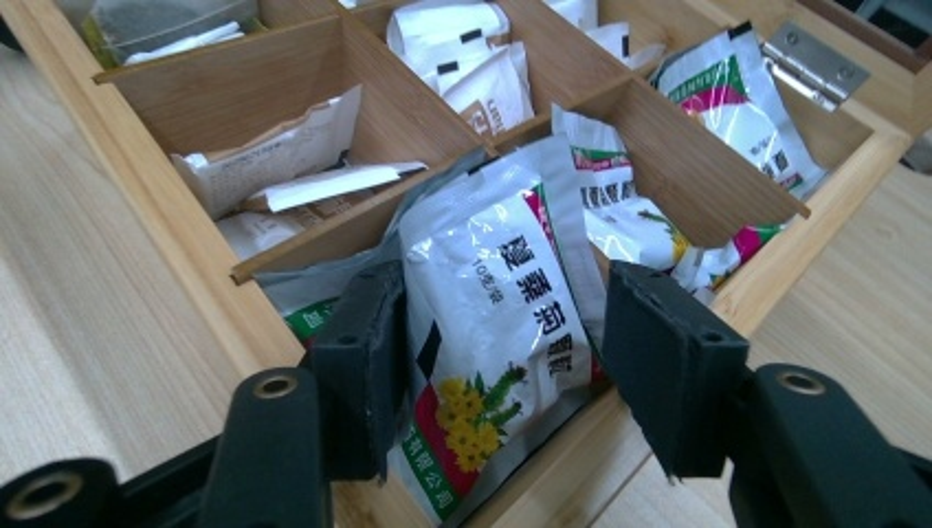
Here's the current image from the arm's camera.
1. Depth to the metal hinge, please.
Looks like 189 mm.
2. What does the metal hinge measure across?
Something like 19 mm.
3. How big is the metal hinge along its longest side?
That's around 38 mm.
